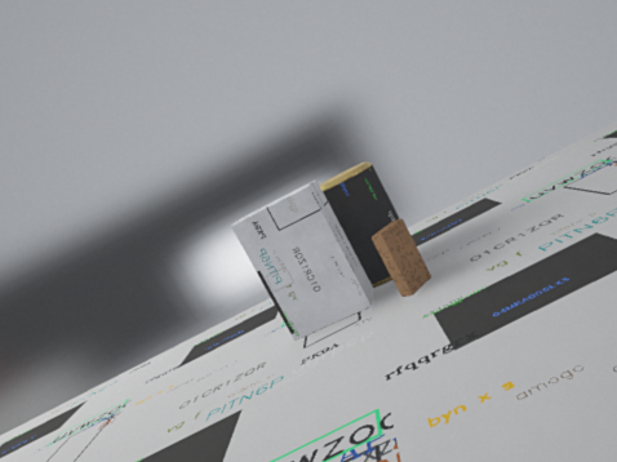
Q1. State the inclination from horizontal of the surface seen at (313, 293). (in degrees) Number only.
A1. 90

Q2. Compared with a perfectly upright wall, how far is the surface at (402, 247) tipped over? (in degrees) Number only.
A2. 0

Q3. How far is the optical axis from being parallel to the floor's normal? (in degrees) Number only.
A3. 84

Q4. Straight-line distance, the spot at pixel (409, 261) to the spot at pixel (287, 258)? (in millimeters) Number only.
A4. 105

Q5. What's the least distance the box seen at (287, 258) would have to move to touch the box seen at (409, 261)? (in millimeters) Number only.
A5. 32

